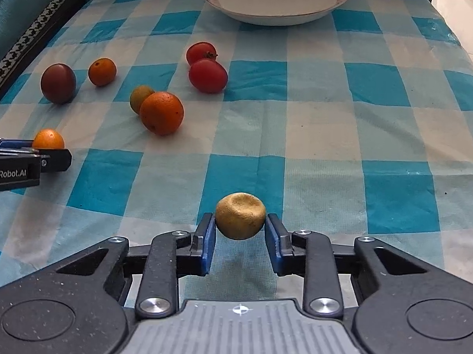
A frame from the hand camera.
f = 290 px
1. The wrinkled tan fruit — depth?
128 millimeters
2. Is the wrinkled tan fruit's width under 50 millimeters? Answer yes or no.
Yes
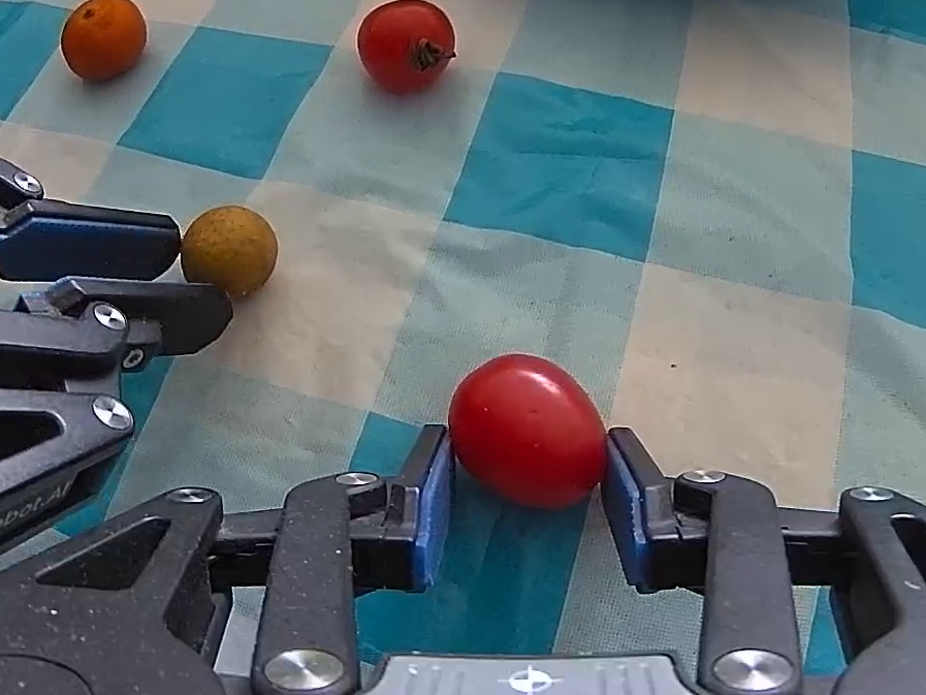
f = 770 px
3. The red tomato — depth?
126 millimeters
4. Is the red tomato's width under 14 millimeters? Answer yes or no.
No
